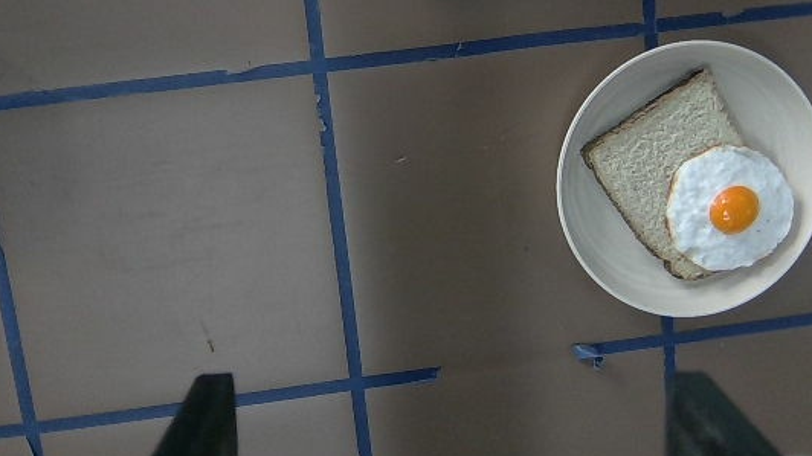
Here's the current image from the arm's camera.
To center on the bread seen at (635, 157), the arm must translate right.
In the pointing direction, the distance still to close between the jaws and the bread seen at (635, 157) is 14 in.
